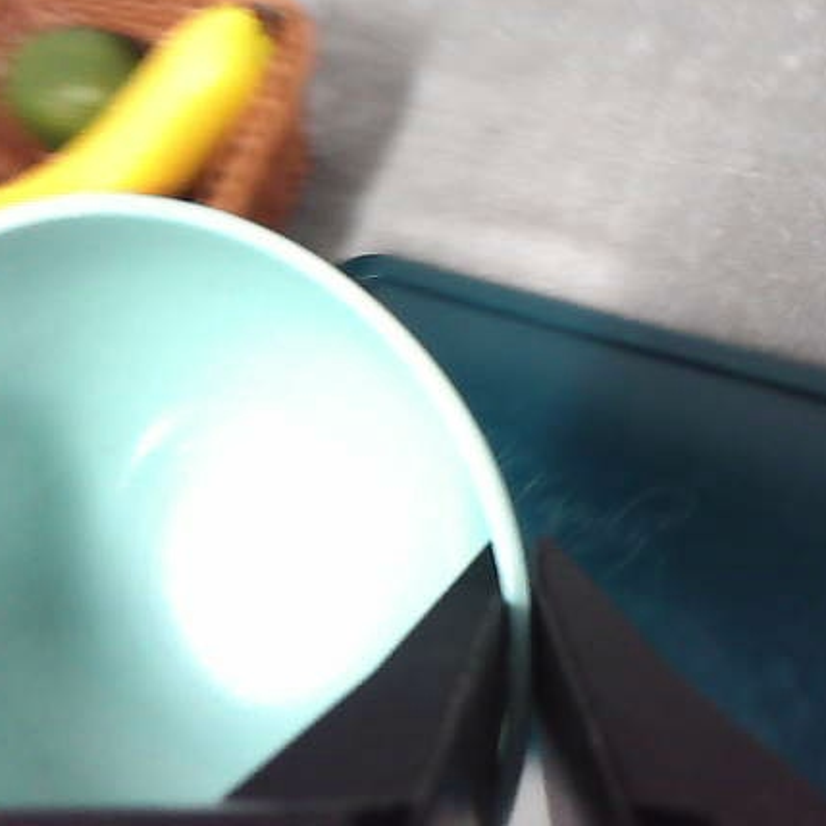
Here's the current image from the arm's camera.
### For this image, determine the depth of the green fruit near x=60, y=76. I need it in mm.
~379 mm

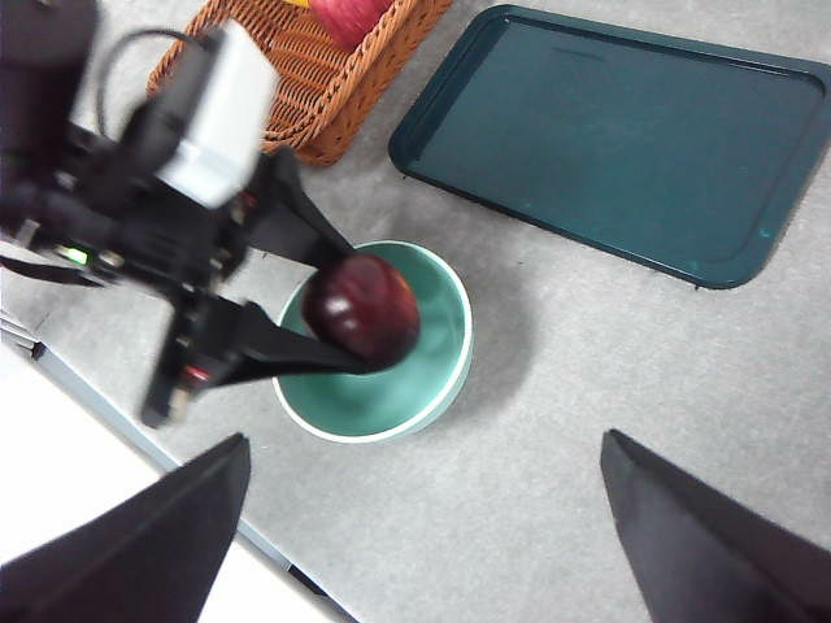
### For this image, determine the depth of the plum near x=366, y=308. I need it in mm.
~287 mm

